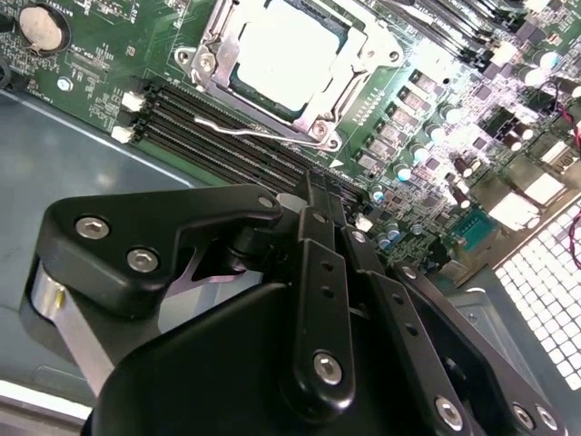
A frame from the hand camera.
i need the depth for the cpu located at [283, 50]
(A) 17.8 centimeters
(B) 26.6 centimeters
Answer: (A)
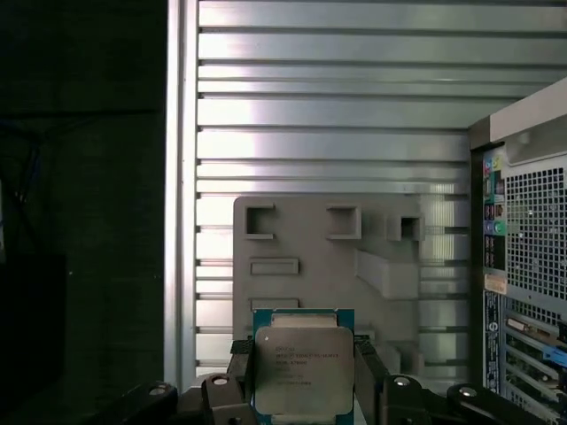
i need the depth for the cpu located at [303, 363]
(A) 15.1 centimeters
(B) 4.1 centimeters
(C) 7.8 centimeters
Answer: (A)
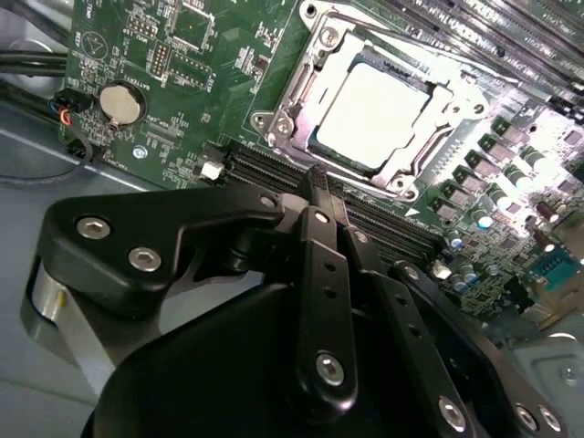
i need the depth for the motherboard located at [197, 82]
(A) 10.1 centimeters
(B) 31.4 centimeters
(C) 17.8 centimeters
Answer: (C)
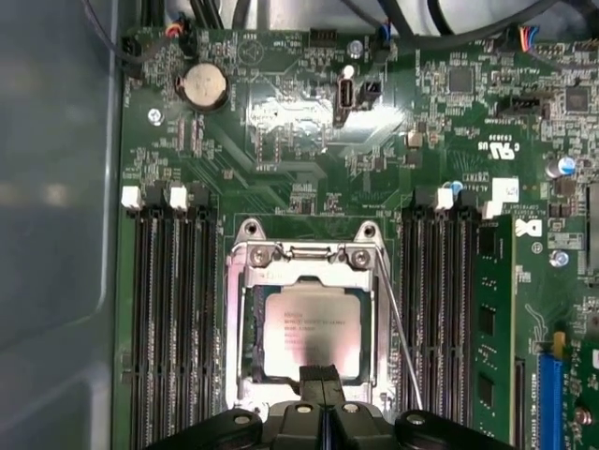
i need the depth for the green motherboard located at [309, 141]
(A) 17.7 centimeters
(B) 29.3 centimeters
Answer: (A)
